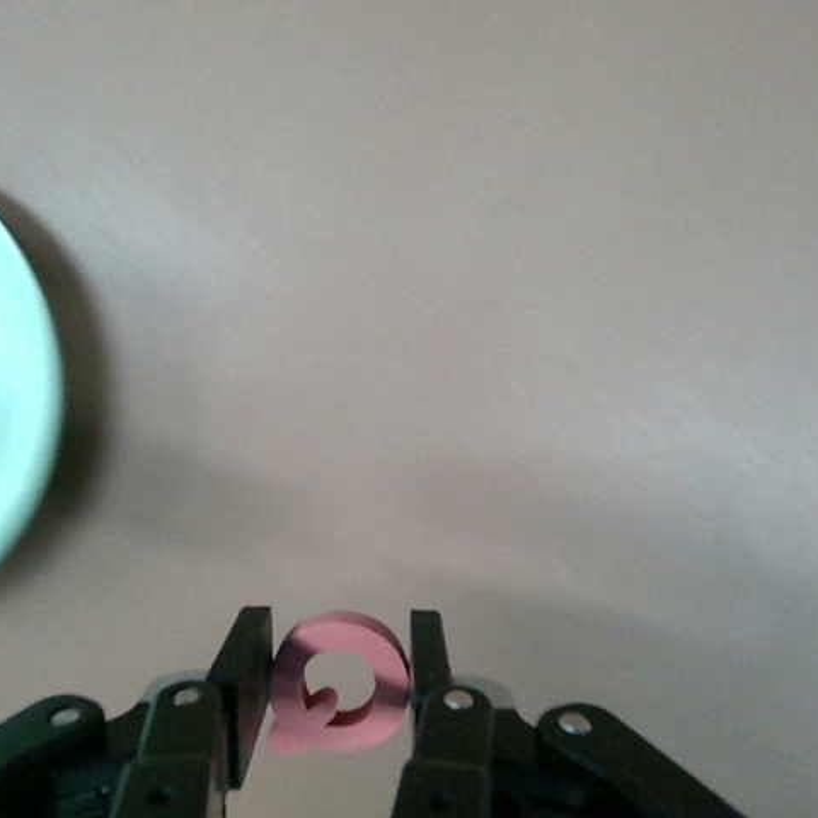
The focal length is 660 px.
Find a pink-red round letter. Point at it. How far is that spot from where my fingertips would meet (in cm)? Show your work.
Where the fingertips would meet: pixel (338, 666), depth ≈ 16.4 cm
Pink-red round letter: pixel (384, 702), depth ≈ 15.1 cm
Forward = object depth − fingertip depth = 15.1 − 16.4 = -1.3 cm
Right of the fingertips ≈ 1.1 cm
Down from the fingertips ≈ 0.3 cm
Total distance = √(forward² + right² + down²) = √((-1.3)² + 1.1² + 0.3²) = 1.7 cm
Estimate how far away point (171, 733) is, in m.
0.108
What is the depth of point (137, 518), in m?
0.276
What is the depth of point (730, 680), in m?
0.274
